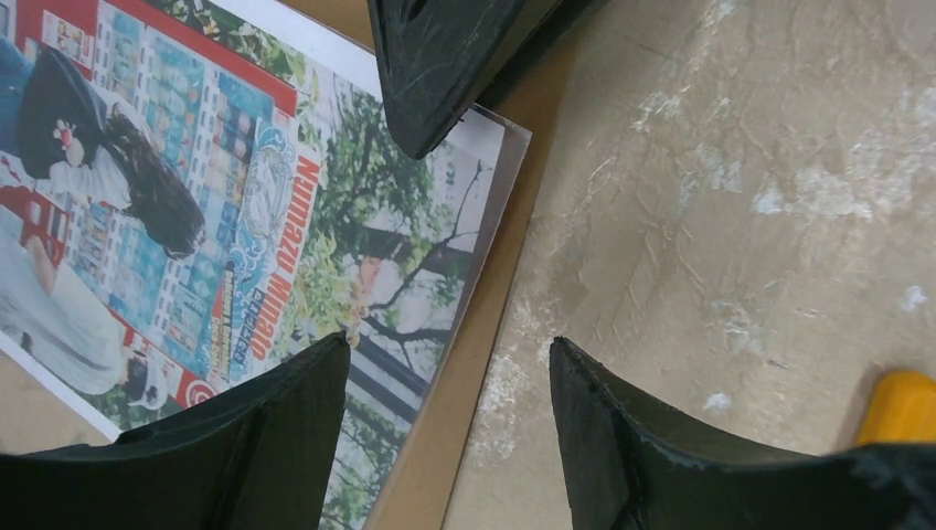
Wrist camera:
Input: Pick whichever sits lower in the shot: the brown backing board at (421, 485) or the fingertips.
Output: the brown backing board at (421, 485)
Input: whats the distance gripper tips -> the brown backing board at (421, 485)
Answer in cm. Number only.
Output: 12.1
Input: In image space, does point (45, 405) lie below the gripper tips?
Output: yes
